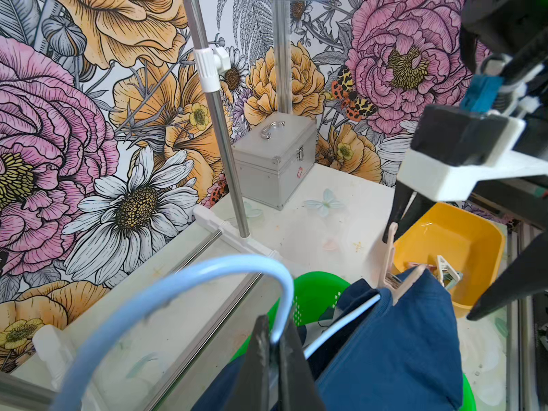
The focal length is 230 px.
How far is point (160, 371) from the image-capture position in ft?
1.375

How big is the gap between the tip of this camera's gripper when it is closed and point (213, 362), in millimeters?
404

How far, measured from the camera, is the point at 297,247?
582 millimetres

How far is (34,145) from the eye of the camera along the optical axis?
1.208ft

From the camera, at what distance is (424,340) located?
0.245m

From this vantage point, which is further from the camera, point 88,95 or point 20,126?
point 88,95

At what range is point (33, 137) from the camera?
1.199 feet

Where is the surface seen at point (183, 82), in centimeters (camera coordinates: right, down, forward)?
(-20.9, -26.5, 52.7)

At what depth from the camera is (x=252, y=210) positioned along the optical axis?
0.688 meters

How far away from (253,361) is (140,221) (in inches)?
22.86

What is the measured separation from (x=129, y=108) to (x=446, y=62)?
27.31 inches

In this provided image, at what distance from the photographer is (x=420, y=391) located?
0.237 m

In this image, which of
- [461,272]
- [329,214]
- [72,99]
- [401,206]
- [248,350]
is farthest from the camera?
[329,214]

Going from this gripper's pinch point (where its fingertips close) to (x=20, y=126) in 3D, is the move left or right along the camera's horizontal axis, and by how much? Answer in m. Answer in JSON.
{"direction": "left", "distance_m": 0.385}

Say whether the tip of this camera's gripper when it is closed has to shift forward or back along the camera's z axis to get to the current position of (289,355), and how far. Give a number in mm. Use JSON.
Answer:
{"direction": "back", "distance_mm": 23}

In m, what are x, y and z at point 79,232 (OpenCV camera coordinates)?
(-0.384, 0.050, 0.463)

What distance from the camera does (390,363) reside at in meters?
0.241

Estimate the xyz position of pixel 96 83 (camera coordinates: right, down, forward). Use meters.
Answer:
(-0.312, -0.202, 0.405)

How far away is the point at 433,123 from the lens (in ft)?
0.402

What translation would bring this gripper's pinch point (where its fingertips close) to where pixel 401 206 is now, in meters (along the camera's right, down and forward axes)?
(0.121, -0.048, 0.123)

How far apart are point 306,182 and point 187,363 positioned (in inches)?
21.48

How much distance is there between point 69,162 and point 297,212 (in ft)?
1.668

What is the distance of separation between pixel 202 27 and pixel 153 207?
1.343 feet

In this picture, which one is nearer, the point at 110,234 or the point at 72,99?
the point at 72,99

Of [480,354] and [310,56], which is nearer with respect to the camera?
[480,354]

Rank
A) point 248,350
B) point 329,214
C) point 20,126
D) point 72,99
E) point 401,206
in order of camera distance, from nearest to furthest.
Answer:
point 248,350
point 401,206
point 20,126
point 72,99
point 329,214

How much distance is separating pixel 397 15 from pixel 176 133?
0.579 m
